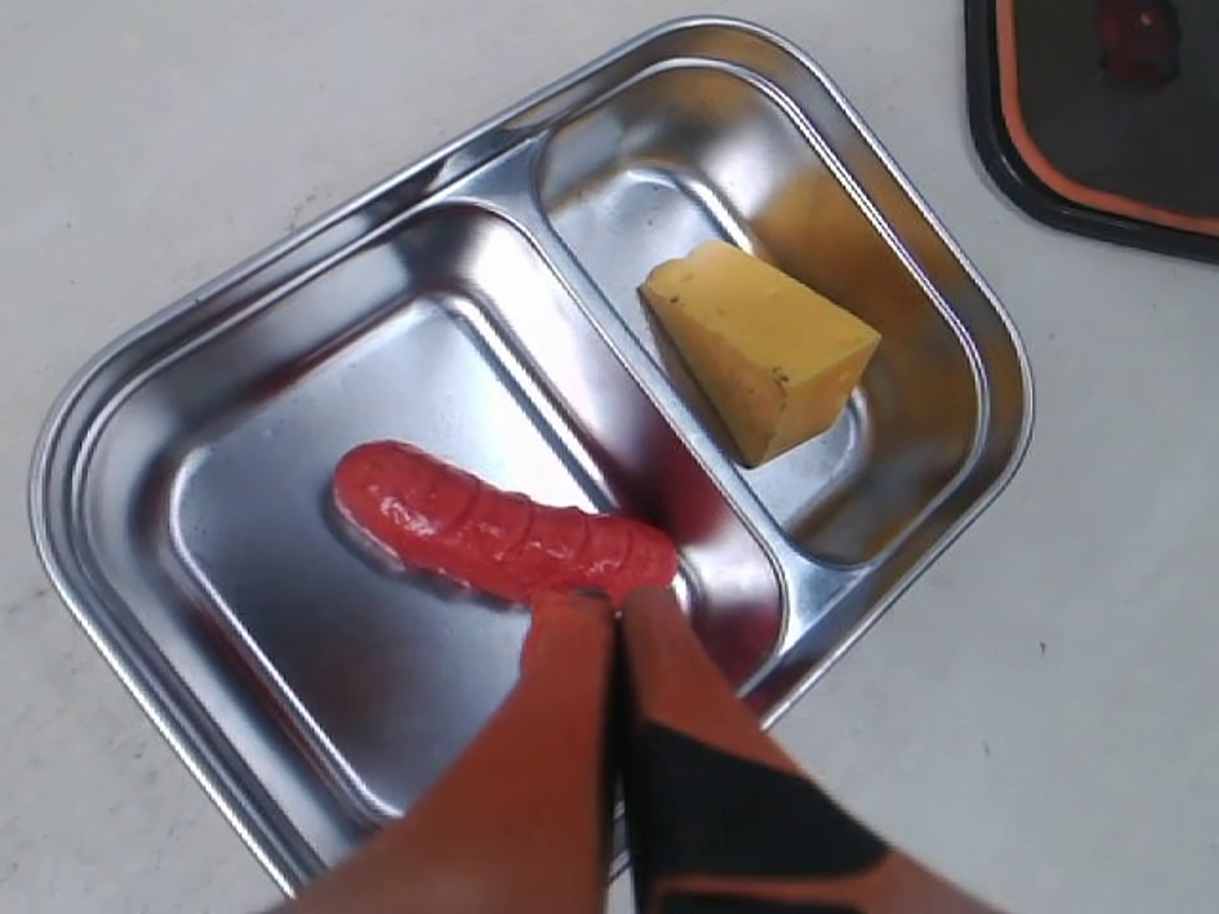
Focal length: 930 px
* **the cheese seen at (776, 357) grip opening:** 4.5 cm
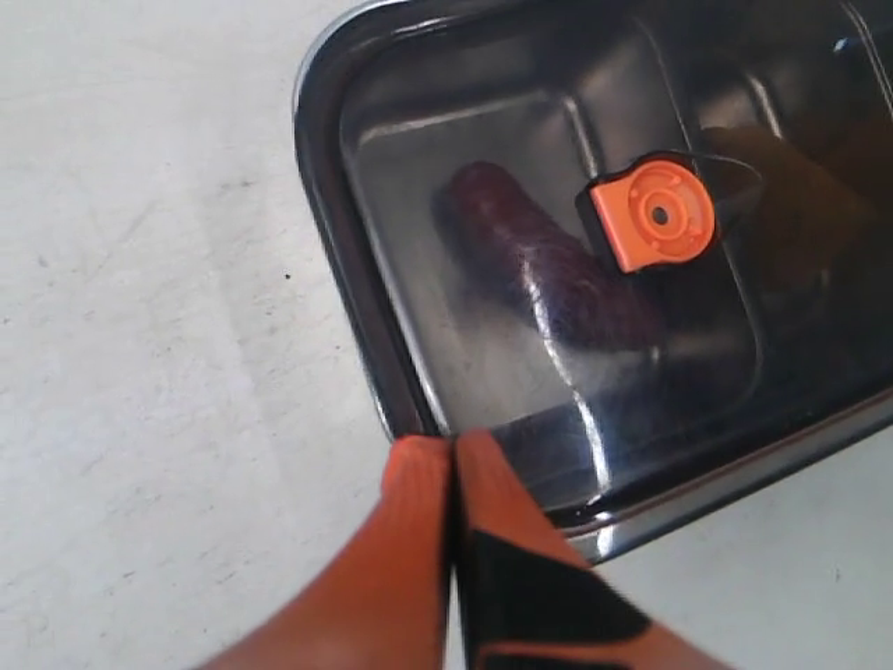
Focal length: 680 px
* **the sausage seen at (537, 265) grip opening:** 3.5 cm
